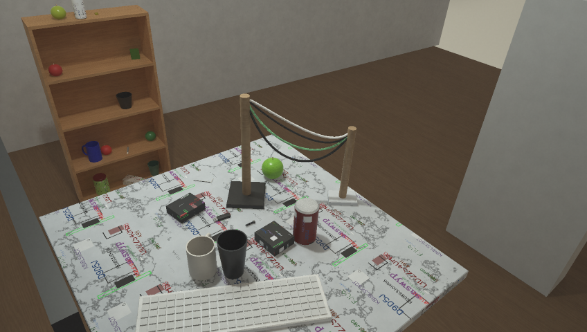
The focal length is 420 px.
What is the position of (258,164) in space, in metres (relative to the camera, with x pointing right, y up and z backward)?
(-0.123, 0.006, -1.472)

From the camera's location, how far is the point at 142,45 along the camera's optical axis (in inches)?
97.02

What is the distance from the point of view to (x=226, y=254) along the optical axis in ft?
3.234

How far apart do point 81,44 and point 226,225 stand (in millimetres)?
1686

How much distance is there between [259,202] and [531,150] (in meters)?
1.483

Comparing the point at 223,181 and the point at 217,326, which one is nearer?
the point at 217,326

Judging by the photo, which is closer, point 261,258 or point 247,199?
point 261,258

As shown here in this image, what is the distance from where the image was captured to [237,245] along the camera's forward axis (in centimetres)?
105.8

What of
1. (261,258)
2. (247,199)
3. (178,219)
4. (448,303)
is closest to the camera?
(261,258)

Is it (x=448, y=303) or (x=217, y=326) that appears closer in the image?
(x=217, y=326)

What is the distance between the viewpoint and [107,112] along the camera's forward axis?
8.139 feet

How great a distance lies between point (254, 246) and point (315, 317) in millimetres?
277

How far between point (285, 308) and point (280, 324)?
0.043m

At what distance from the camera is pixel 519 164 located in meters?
2.103

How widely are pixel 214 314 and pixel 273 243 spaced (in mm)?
251

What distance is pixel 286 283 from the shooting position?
1.025 metres

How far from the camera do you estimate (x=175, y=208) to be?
3.995 feet

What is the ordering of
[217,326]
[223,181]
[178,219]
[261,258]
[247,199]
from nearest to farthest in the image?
[217,326] → [261,258] → [178,219] → [247,199] → [223,181]

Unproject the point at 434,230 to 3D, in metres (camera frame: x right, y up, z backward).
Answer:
(0.883, -0.406, -2.617)

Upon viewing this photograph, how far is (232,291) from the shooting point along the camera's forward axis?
100.2 cm

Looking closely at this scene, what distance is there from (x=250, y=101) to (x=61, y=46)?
1659 millimetres

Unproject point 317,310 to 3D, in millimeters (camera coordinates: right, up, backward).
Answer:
(55, -334, -967)

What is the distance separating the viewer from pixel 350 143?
1.198 metres
